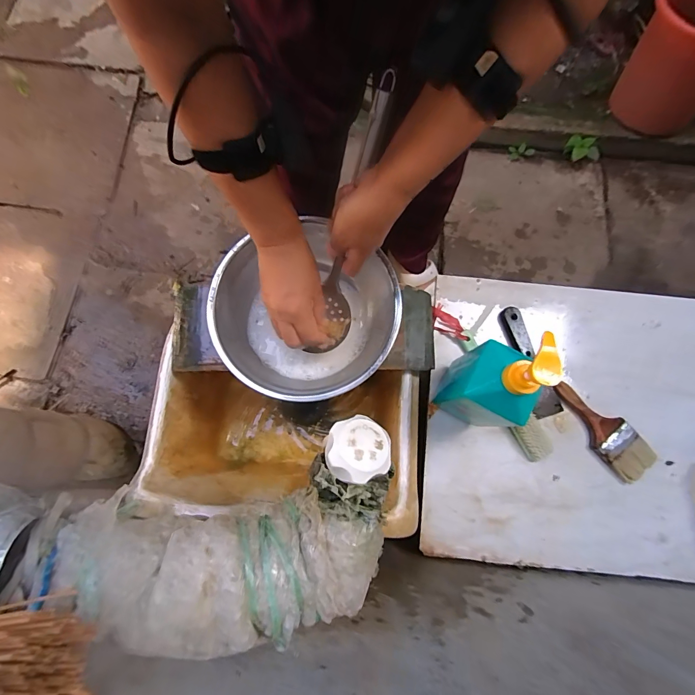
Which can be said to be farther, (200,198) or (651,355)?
(200,198)

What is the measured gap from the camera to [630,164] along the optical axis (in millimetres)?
1168

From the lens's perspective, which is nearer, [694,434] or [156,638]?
[156,638]

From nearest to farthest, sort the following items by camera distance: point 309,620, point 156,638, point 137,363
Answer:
point 156,638 → point 309,620 → point 137,363

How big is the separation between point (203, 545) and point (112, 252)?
1.147m

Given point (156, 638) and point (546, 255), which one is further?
point (546, 255)

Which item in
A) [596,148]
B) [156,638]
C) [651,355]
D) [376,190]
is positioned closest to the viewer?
[156,638]

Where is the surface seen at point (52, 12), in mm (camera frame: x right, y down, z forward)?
(-1047, -1188, 1313)

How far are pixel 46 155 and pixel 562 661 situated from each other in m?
1.716

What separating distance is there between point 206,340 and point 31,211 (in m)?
1.048

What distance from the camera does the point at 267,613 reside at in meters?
0.215

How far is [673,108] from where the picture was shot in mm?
1109

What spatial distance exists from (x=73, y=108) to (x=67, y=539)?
1.539 meters

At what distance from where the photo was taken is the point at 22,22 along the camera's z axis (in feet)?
4.308

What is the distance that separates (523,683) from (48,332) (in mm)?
1275

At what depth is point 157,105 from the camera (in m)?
1.168

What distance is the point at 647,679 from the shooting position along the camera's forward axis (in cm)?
28.6

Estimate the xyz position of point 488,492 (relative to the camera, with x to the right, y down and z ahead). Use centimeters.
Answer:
(22.0, 22.7, 57.9)

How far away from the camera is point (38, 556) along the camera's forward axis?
20.8 cm

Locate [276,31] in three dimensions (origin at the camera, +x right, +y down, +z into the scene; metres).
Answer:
(-0.090, -0.398, 0.466)

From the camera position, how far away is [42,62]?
1260mm

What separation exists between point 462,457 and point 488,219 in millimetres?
793

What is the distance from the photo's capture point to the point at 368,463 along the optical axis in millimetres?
237
